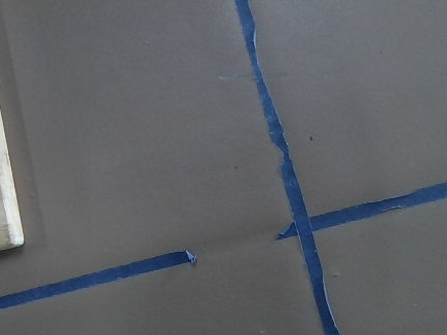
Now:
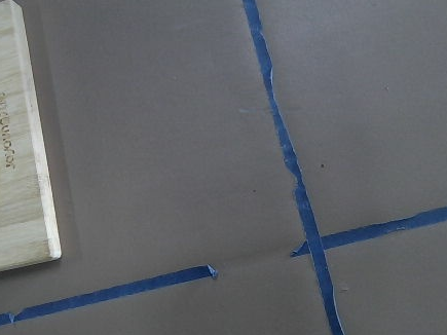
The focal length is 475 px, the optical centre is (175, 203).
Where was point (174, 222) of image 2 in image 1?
[148, 203]
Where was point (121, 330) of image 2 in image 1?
[92, 322]
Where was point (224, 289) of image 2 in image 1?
[204, 276]
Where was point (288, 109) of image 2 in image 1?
[273, 76]
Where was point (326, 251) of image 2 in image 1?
[315, 233]
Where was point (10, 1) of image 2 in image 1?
out of view
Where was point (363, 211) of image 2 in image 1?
[356, 188]
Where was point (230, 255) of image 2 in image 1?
[210, 239]
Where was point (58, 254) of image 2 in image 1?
[19, 240]
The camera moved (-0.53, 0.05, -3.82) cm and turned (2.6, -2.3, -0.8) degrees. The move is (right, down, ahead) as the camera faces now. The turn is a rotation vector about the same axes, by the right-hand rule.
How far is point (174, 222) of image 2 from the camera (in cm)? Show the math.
In image 1: (148, 203)
Lens distortion: small
Without the rotation = (148, 203) rotated by (-2.6, 2.3, 0.8) degrees = (167, 224)
Disparity in x = 167 - 174 = -7 px, too small to triangulate
Depth: about 39.4 cm
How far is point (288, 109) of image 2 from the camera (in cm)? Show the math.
In image 1: (273, 76)
Lens distortion: small
Without the rotation = (273, 76) rotated by (-2.6, 2.3, 0.8) degrees = (293, 99)
Disparity in y = 99 - 109 = -10 px
Pixels from centre = 99 - 203 = -104 px
Depth = (focal length * move down - pixels from centre * move ahead) / disparity = (475 * 0.05 - (-104) * (-3.82)) / (-10) = (23.75 - 397.28) / (-10) = -373.53 / (-10) = 37.4 cm
